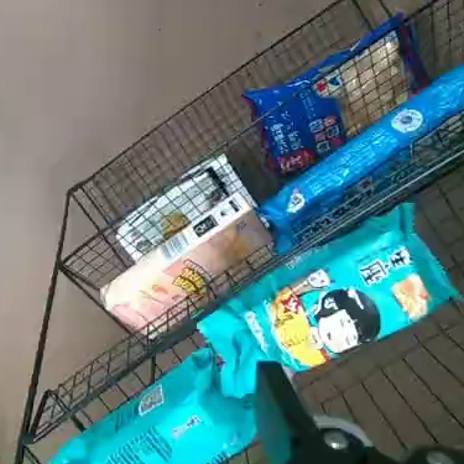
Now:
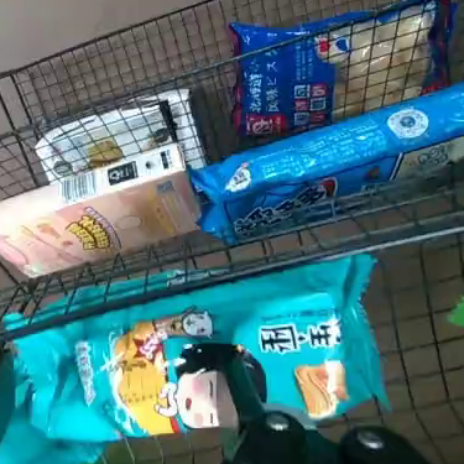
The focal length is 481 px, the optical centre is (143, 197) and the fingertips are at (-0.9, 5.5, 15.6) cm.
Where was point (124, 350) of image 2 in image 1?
[275, 311]
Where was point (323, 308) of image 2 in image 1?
[392, 242]
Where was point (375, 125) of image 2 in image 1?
[383, 130]
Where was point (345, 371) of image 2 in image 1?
[423, 280]
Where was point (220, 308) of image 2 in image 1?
[329, 263]
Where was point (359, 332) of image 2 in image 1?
[422, 252]
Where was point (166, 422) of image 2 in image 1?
[318, 354]
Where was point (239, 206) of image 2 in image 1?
[302, 222]
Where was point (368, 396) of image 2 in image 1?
[446, 297]
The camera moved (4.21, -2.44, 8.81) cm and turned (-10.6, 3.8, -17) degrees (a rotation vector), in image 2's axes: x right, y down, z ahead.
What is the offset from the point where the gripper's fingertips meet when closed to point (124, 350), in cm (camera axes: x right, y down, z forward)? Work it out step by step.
Match in image 1: (275, 311)
Lens distortion: small
Corrected for the turn = (275, 311) rotated by (10.6, -3.8, 17) degrees = (214, 247)
Shift in y = 247 - 350 = -103 px
Pixels from centre = 247 - 197 = 50 px
Depth = (focal length * move down - pixels from centre * move ahead) / shift = (481 * (-2.44) - 50 * 8.81) / (-103) = (-1173.64 - 440.5) / (-103) = -1614.14 / (-103) = 15.7 cm
Right of the camera = (x - centre x) * depth / focal length = (124 - 143) * 15.7 / 481 = -0.6 cm
Down from the camera = (y - centre y) * depth / focal length = (350 - 197) * 15.7 / 481 = 5.0 cm
From the fingertips = (right, down, depth) - fingertips = (-0.6, 5.0, 15.7) - (-0.9, 5.5, 15.6) = (0.3, -0.5, 0.1) cm
If I closed now, would that point be between the fingertips? yes
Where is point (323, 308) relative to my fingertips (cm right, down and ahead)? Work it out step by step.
Match in image 1: (392, 242)
Lens distortion: small
Corrected for the turn = (392, 242) rotated by (10.6, -3.8, 17) degrees = (340, 217)
Shift in y = 217 - 308 = -91 px
Pixels from centre = 217 - 197 = 20 px
Depth = (focal length * move down - pixels from centre * move ahead) / shift = (481 * (-2.44) - 20 * 8.81) / (-91) = (-1173.64 - 176.2) / (-91) = -1349.84 / (-91) = 14.8 cm
Right of the camera = (x - centre x) * depth / focal length = (323 - 143) * 14.8 / 481 = 5.5 cm
Down from the camera = (y - centre y) * depth / focal length = (308 - 197) * 14.8 / 481 = 3.4 cm
From the fingertips = (right, down, depth) - fingertips = (5.5, 3.4, 14.8) - (-0.9, 5.5, 15.6) = (6.4, -2.1, -0.8) cm
If I closed now, would that point be between the fingertips? no
